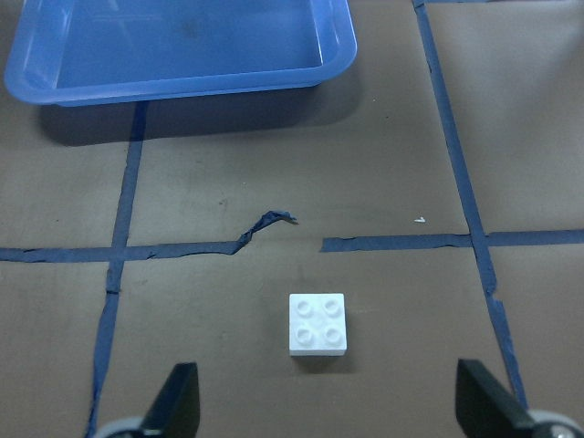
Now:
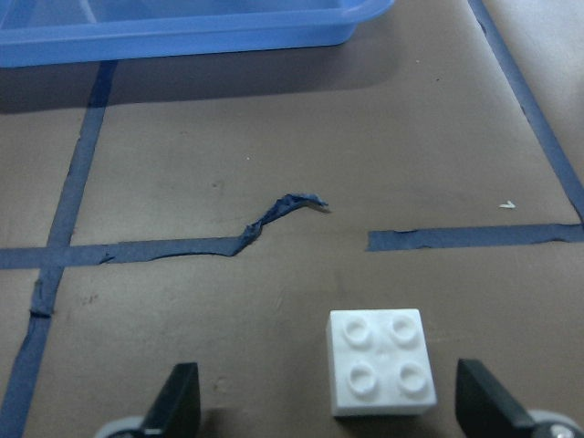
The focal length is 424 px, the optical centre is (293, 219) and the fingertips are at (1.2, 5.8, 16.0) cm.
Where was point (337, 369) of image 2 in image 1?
[290, 329]
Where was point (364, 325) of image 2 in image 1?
[308, 303]
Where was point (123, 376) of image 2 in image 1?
[165, 330]
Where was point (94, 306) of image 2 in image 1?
[145, 286]
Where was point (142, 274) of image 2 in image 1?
[174, 266]
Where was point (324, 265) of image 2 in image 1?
[291, 262]
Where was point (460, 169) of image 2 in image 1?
[392, 192]
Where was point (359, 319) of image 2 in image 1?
[306, 299]
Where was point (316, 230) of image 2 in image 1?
[288, 237]
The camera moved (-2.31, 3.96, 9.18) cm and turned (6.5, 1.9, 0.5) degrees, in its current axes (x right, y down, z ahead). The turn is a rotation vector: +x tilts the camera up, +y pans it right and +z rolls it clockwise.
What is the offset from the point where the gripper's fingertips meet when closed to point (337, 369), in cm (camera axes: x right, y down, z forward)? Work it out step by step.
Same point in image 1: (290, 329)
Lens distortion: small
Corrected for the turn = (290, 329) rotated by (-6.5, -1.9, -0.5) degrees = (277, 382)
Disparity in x = 277 - 337 = -60 px
Pixels from centre = 277 - 293 = -16 px
Depth = (focal length * move right - pixels from centre * move ahead) / disparity = (424 * (-2.31) - (-16) * 9.18) / (-60) = (-979.44 - (-146.88)) / (-60) = -832.56 / (-60) = 13.9 cm
Right of the camera = (x - centre x) * depth / focal length = (337 - 293) * 13.9 / 424 = 1.4 cm
Down from the camera = (y - centre y) * depth / focal length = (369 - 219) * 13.9 / 424 = 4.9 cm
From the fingertips = (right, down, depth) - fingertips = (1.4, 4.9, 13.9) - (1.2, 5.8, 16.0) = (0.2, -0.9, -2.1) cm
Between the fingers? maybe
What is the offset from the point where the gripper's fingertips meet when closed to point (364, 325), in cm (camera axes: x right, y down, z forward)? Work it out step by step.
Same point in image 1: (308, 303)
Lens distortion: small
Corrected for the turn = (308, 303) rotated by (-6.5, -1.9, -0.5) degrees = (295, 354)
Disparity in x = 295 - 364 = -69 px
Pixels from centre = 295 - 293 = 2 px
Depth = (focal length * move right - pixels from centre * move ahead) / disparity = (424 * (-2.31) - 2 * 9.18) / (-69) = (-979.44 - 18.36) / (-69) = -997.8 / (-69) = 14.5 cm
Right of the camera = (x - centre x) * depth / focal length = (364 - 293) * 14.5 / 424 = 2.4 cm
Down from the camera = (y - centre y) * depth / focal length = (325 - 219) * 14.5 / 424 = 3.6 cm
From the fingertips = (right, down, depth) - fingertips = (2.4, 3.6, 14.5) - (1.2, 5.8, 16.0) = (1.2, -2.2, -1.5) cm
Between the fingers? no
